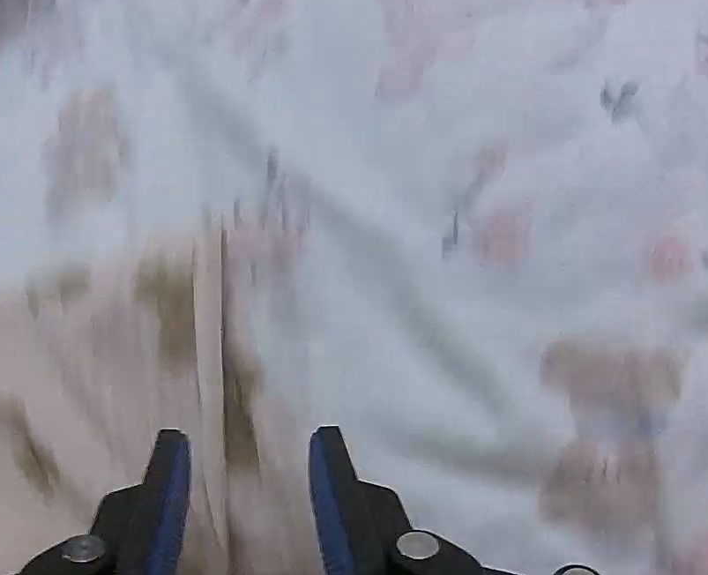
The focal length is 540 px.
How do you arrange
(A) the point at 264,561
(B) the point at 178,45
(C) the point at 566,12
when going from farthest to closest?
1. (B) the point at 178,45
2. (C) the point at 566,12
3. (A) the point at 264,561

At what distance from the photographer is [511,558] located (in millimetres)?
164

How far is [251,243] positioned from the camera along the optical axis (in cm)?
21.6

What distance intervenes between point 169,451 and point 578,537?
0.456 ft

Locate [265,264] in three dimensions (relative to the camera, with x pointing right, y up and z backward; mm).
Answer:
(-34, 9, -211)

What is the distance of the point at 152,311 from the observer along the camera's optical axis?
21.2 cm

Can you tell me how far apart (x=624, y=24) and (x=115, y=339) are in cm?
26.7

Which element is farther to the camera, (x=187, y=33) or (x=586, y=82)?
(x=187, y=33)

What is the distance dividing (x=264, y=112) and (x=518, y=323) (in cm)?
13.9

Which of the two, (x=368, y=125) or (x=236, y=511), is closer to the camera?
(x=236, y=511)

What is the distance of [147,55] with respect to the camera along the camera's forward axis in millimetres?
257

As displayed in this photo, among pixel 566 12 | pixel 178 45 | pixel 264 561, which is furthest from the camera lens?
pixel 178 45

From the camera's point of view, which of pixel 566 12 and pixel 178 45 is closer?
pixel 566 12

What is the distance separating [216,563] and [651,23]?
0.291m

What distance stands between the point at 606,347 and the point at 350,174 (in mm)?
117

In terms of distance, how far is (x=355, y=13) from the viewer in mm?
235

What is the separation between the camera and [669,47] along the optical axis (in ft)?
0.654

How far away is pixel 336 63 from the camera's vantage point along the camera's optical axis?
23.0 cm

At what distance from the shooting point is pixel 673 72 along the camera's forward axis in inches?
7.70

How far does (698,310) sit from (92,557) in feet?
0.647

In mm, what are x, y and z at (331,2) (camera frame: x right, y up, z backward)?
(-6, 139, -240)

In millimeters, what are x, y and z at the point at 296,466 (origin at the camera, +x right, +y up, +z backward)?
(-19, -63, -185)

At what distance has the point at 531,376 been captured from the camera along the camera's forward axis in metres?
0.179
